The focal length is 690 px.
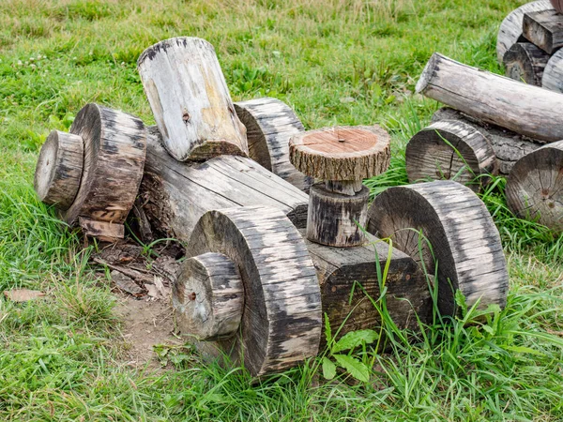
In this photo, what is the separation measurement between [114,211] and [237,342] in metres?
1.51

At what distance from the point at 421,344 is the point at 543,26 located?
4.15 metres

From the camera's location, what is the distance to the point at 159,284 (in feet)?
12.8

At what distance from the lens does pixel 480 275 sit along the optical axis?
10.0 feet

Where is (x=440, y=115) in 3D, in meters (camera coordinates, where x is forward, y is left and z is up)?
(5.16, -1.18, 0.71)

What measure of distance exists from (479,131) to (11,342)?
3.20 m

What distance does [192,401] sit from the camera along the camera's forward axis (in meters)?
2.84

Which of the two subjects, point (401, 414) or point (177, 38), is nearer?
point (401, 414)

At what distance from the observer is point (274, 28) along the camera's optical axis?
25.8 ft

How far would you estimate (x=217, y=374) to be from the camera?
2922 mm

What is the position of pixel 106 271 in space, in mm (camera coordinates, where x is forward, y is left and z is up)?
(3920, 989, -342)

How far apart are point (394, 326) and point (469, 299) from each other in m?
0.36

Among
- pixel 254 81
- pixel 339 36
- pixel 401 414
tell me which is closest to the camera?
pixel 401 414

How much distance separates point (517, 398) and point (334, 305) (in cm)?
84

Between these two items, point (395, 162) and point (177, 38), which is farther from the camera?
point (395, 162)

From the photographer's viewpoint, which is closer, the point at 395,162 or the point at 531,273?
the point at 531,273

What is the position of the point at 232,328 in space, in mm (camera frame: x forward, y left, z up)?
(2885, 205, -490)

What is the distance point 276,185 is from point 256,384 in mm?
1178

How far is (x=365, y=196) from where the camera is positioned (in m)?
3.03

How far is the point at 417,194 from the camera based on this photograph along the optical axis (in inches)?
125

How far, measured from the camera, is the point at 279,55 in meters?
7.21

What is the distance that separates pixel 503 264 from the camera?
3.11m

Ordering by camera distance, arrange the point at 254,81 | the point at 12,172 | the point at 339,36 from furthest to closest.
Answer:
1. the point at 339,36
2. the point at 254,81
3. the point at 12,172
